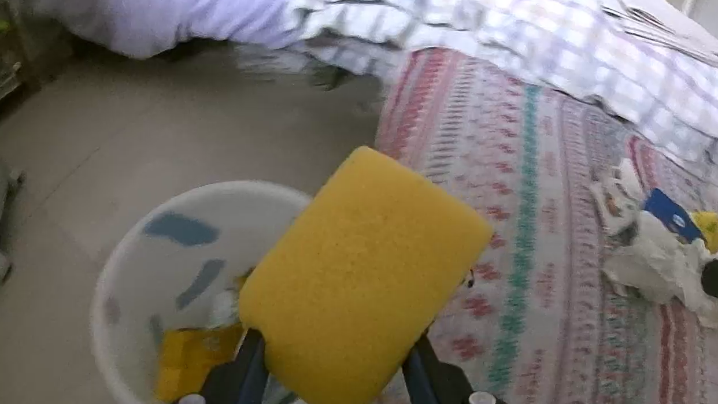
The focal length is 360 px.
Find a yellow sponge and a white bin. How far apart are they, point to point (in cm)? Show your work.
Yellow sponge: at (341, 298), depth: about 11.0 cm
White bin: at (187, 251), depth: about 28.3 cm
Gap in the image plane: about 12.8 cm
Depth gap = 28.3 - 11.0 = 17.3 cm
Total distance = sqrt(gap in the image plane^2 + depth gap^2) = sqrt(12.8^2 + 17.3^2) = 21.5 cm
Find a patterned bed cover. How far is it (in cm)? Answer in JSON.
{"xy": [582, 356], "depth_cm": 18.5}
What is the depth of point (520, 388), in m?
0.17
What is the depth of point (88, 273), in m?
0.54
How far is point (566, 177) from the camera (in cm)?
27.9
